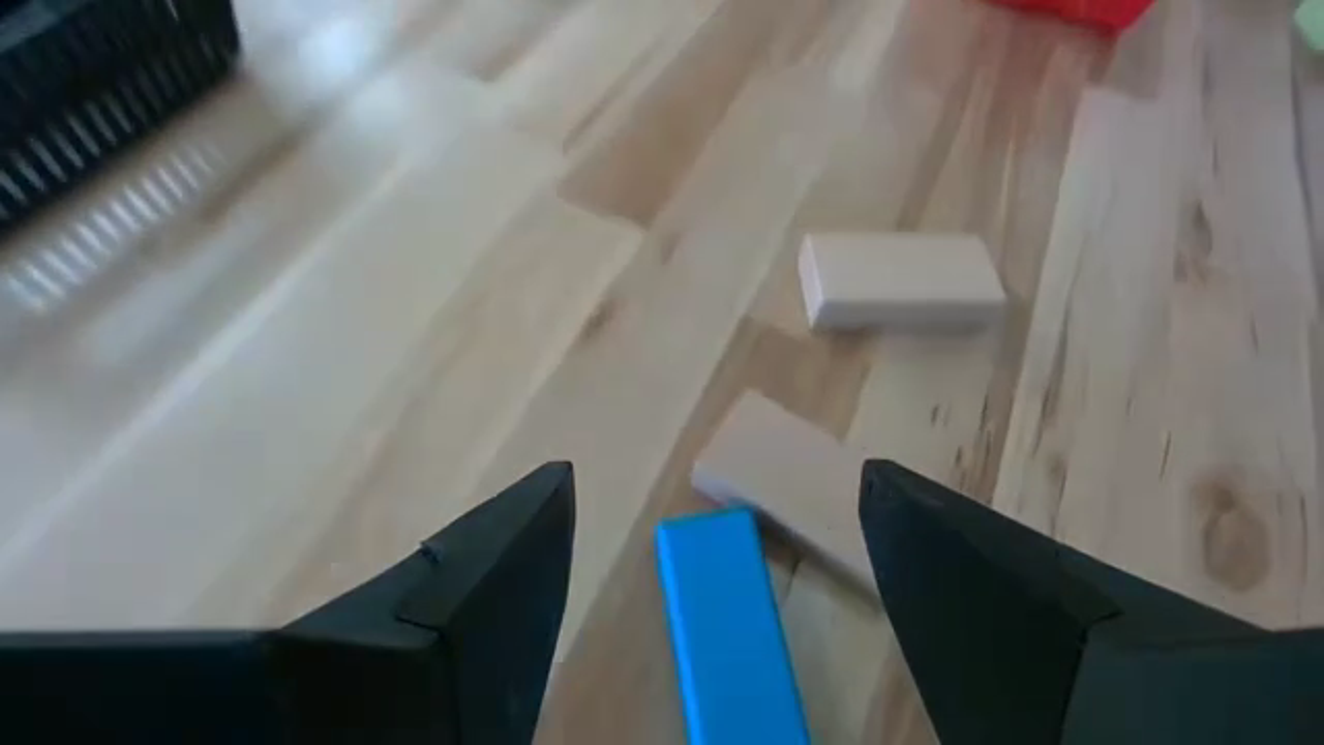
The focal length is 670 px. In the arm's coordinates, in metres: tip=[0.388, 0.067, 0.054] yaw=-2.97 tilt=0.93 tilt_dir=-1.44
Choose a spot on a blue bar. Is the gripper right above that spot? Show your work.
Blue bar: pixel (725, 626)
Going straight down, the gripper lands at: (695, 595)
Gap right in the picture ≈ 0.007 m
Gap up in the picture ≈ -0.007 m
Picture right, in the arm's axes = (cos(yaw), sin(yaw)) = (cos(-2.97), sin(-2.97)) = (-0.985, -0.171)
Picture up, in the arm's axes = (-sin(yaw), cos(yaw)) = (0.171, -0.985)
Move = gap right * picture right + gap up * picture up = 0.007 * (-0.985, -0.171) + (-0.007) * (0.171, -0.985) = (-0.008, 0.006) m
Goal = tip + move = (0.388, 0.067) + (-0.008, 0.006) = (0.380, 0.073) m
Distance to move = sqrt((-0.008)^2 + 0.006^2) = 0.010 m
Lined up (within 0.02 m)? 0.010 < 0.02, so yes
